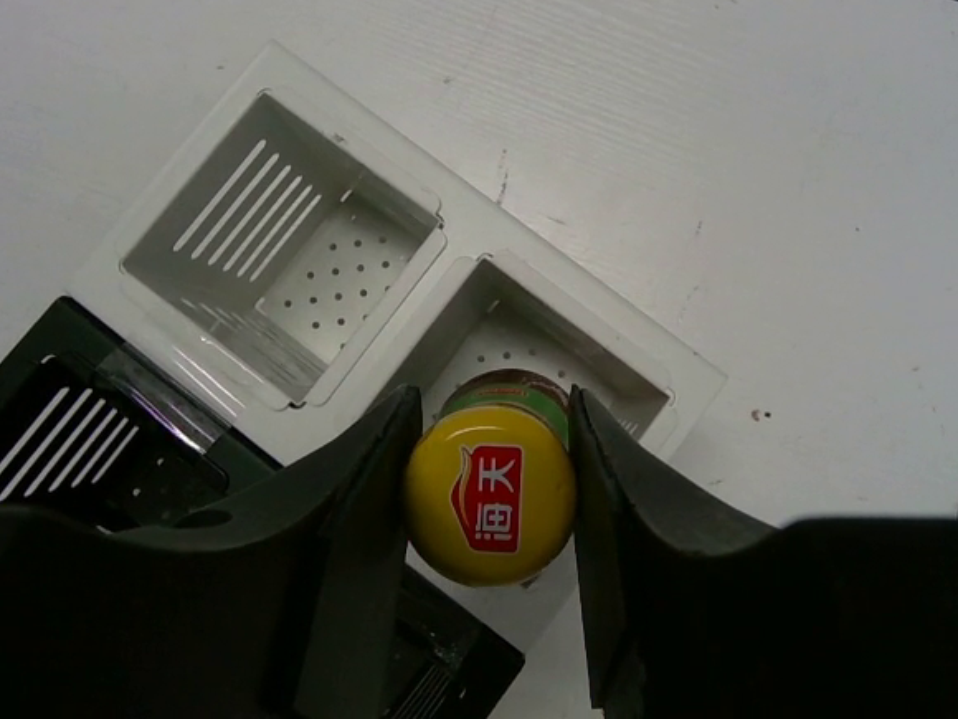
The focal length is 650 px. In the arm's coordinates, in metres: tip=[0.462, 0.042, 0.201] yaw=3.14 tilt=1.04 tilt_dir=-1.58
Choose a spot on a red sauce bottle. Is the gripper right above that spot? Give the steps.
Red sauce bottle: at (489, 501)
Going straight down, the gripper lands at: (495, 403)
Gap right in the image ≈ 0.000 m
Gap up in the image ≈ -0.019 m
Image right, in the arm's axes = (cos(yaw), sin(yaw)) = (cos(3.14), sin(3.14)) = (-1.000, 0.002)
Image up, in the arm's axes = (-sin(yaw), cos(yaw)) = (-0.002, -1.000)
Move = gap right × image right + gap up × image up = 0.000 × (-1.000, 0.002) + (-0.019) × (-0.002, -1.000) = (0.000, 0.019) m
Goal = tip + move = (0.462, 0.042) + (0.000, 0.019) = (0.462, 0.061) m
Distance to move = √(0.000² + 0.019²) = 0.019 m
Lined up (within 0.02 m)? 0.019 < 0.02, so yes
